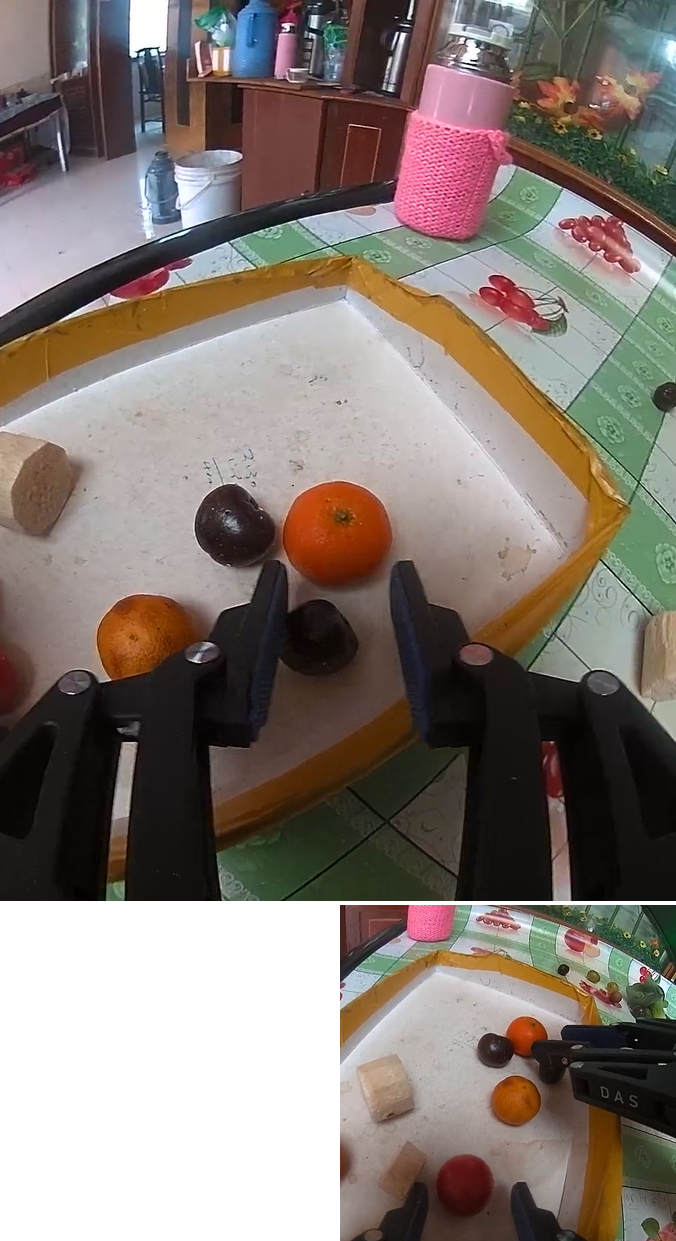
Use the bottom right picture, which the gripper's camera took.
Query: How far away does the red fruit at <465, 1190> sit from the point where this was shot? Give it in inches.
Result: roughly 4.1 in
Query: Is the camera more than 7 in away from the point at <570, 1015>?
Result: yes
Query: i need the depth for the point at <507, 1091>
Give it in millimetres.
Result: roughly 152 mm
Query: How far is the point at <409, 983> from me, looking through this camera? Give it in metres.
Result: roughly 0.225 m
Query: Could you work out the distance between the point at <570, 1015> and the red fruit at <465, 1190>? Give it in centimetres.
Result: roughly 23.4 cm
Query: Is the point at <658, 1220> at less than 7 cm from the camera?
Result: no
